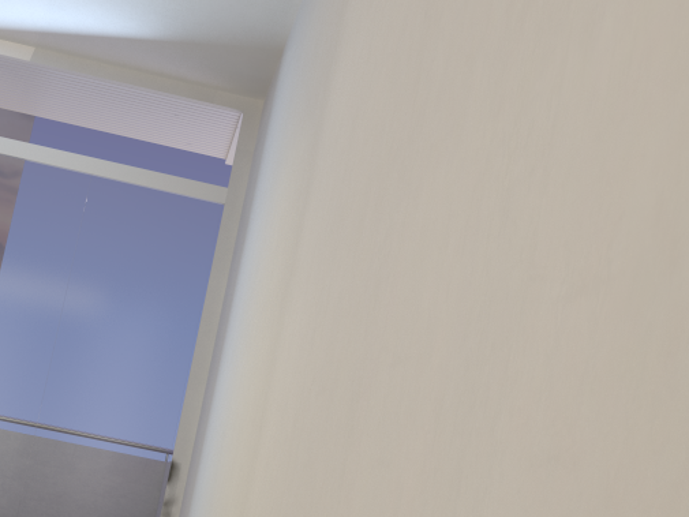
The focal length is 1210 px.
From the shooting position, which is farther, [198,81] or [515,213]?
[198,81]

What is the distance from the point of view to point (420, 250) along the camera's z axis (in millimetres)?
2267

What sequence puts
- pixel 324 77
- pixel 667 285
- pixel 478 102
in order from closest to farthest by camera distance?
pixel 667 285
pixel 478 102
pixel 324 77

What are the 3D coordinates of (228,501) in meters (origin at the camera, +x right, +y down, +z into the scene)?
(-0.49, 1.02, 5.01)

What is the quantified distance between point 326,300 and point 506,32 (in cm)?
150

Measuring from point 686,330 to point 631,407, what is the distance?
114 millimetres

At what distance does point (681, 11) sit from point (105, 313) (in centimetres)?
790

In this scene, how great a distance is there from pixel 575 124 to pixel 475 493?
0.48 meters

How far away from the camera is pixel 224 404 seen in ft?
21.3

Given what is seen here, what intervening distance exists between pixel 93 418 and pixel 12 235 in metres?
1.47

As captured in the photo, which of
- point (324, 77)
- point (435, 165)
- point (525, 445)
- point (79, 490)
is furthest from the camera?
point (79, 490)

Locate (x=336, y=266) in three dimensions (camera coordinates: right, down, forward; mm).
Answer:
(-23, 24, 3344)

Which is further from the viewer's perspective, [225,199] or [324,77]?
[225,199]

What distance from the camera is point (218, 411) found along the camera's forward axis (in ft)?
22.3

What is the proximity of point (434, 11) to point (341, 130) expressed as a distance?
1237 millimetres

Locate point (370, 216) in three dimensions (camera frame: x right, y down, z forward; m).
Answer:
(0.06, -0.10, 2.95)

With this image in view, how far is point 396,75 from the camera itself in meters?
3.04

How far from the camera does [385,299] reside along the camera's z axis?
251 centimetres

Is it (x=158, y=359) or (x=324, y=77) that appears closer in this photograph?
(x=324, y=77)

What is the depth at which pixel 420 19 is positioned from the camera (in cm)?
286

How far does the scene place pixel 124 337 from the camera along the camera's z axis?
29.0 feet

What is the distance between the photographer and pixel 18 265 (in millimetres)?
8805

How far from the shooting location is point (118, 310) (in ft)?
29.1
